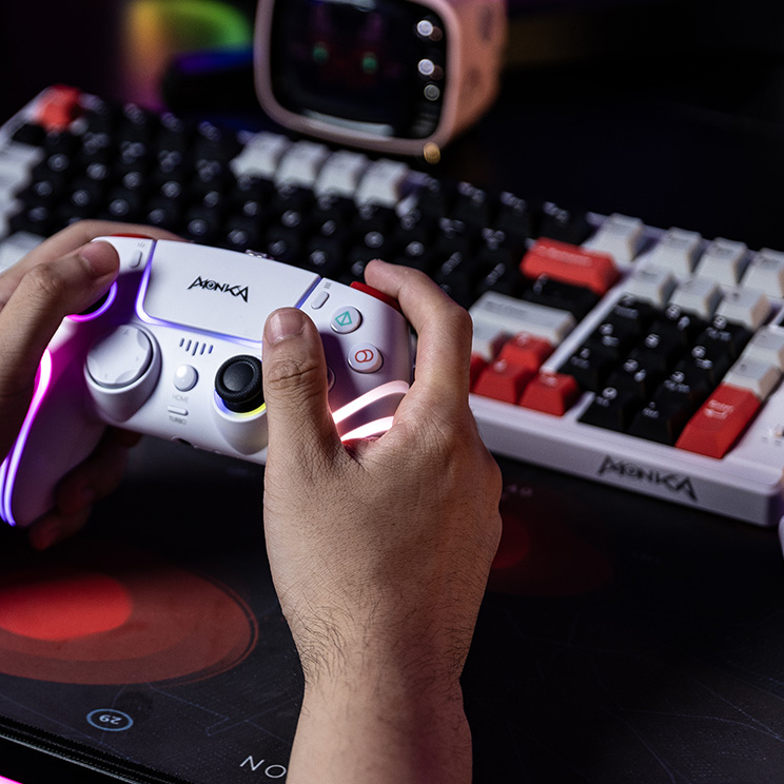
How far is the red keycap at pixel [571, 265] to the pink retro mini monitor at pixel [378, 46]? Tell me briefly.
Somewhere around 197mm.
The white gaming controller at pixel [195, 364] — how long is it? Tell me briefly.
Probably 144mm.
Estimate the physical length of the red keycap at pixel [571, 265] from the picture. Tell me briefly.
40mm, roughly.
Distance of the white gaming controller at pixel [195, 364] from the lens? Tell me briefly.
878mm.
